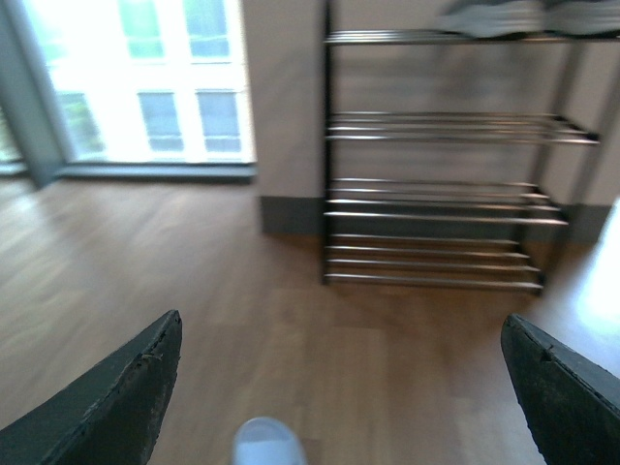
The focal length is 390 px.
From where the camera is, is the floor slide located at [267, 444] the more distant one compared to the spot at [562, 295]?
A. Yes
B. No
B. No
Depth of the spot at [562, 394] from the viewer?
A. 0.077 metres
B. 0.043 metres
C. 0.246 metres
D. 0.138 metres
A. 0.077 metres
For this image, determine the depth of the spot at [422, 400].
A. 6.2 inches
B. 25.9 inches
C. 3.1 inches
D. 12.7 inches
B. 25.9 inches
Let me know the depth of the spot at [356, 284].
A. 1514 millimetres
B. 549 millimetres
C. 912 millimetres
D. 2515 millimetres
C. 912 millimetres
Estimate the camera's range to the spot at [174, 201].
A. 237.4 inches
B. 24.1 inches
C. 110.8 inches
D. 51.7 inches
D. 51.7 inches
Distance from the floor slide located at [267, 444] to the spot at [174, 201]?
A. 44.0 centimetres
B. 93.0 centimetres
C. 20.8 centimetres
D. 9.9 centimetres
B. 93.0 centimetres
